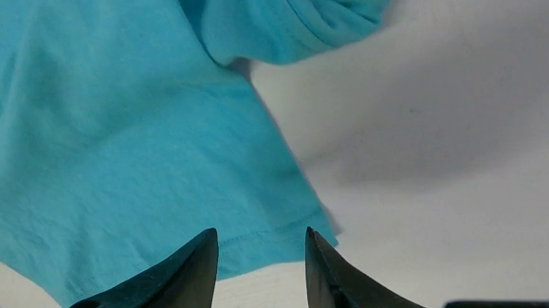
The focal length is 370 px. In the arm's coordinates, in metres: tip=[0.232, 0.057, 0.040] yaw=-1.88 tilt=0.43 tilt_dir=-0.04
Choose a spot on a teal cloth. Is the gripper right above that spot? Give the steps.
Teal cloth: pixel (117, 141)
Going straight down, the gripper lands at: (270, 204)
Offset right in the picture ~ -0.068 m
Offset up in the picture ~ 0.030 m
Picture right, in the arm's axes = (cos(yaw), sin(yaw)) = (cos(-1.88), sin(-1.88)) = (-0.304, -0.953)
Picture up, in the arm's axes = (-sin(yaw), cos(yaw)) = (0.953, -0.304)
Move = offset right * picture right + offset up * picture up = -0.068 * (-0.304, -0.953) + 0.030 * (0.953, -0.304) = (0.049, 0.056) m
Goal = tip + move = (0.232, 0.057) + (0.049, 0.056) = (0.281, 0.113) m
Distance to move = sqrt(0.049**2 + 0.056**2) = 0.074 m
Lined up (within 0.02 m)? 0.074 >= 0.02, so no
